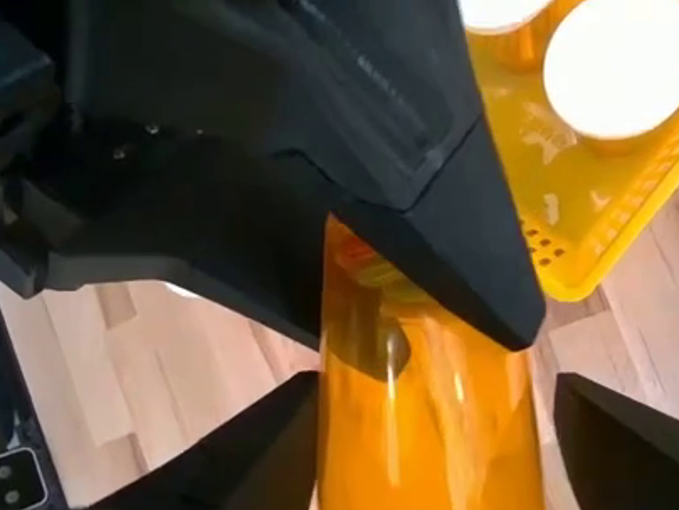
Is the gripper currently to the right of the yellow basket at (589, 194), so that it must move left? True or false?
false
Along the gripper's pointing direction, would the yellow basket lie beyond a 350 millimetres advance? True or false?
false
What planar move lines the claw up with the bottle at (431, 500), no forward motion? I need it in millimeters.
5 millimetres left; 5 millimetres down
